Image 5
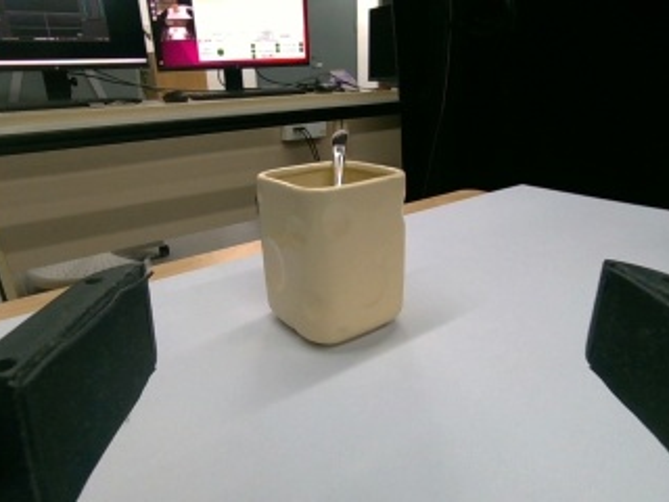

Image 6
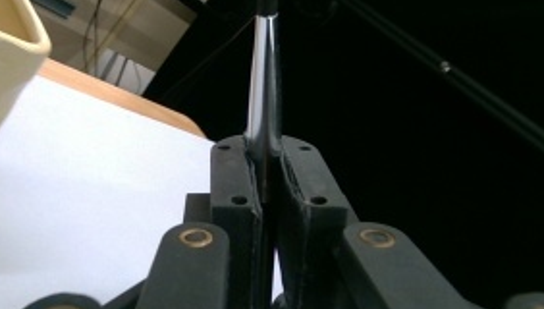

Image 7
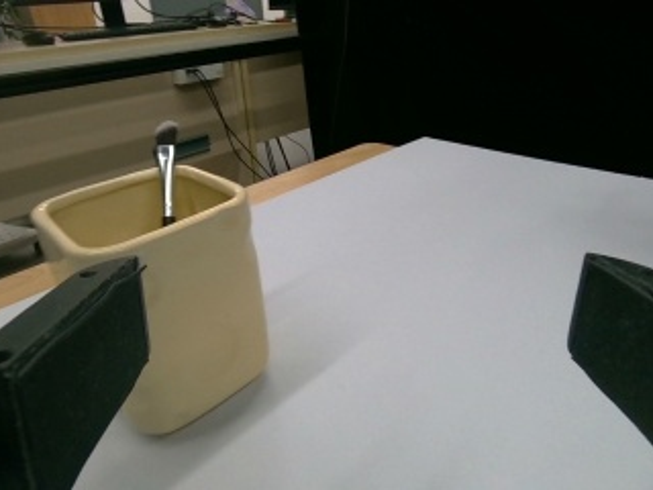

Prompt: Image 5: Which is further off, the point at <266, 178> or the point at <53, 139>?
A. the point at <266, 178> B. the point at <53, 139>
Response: B.

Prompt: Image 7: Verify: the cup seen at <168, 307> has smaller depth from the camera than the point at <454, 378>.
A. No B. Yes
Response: B.

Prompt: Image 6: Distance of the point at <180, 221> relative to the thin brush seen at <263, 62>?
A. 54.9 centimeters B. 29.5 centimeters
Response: B.

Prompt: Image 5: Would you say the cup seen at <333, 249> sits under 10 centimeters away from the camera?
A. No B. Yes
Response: A.

